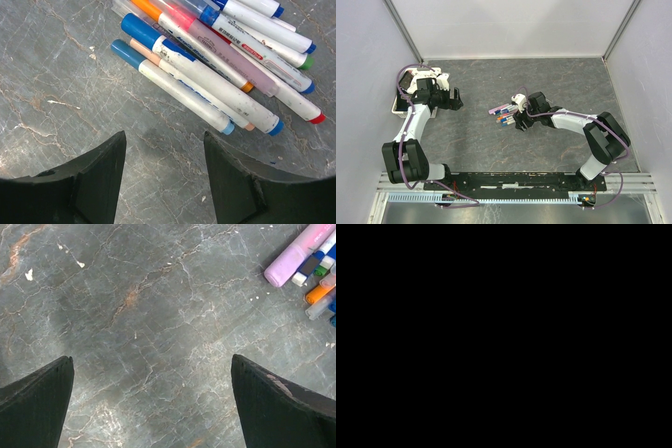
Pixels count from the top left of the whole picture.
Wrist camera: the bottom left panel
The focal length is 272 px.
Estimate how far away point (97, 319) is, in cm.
26.2
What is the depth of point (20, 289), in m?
0.248
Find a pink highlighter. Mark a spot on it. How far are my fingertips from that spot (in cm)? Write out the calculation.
Where the fingertips would meet: at (151, 360), depth ~ 14.9 cm
Pink highlighter: at (304, 244), depth ~ 27.7 cm
Ahead = object depth - fingertip depth = 27.7 - 14.9 = 12.8 cm
Right of the fingertips ~ 15.7 cm
Down from the fingertips ~ -10.3 cm
Straight-line distance = sqrt(ahead**2 + right**2 + down**2) = sqrt(12.8**2 + 15.7**2 + (-10.3)**2) = 22.7 cm
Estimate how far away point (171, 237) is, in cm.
27.0
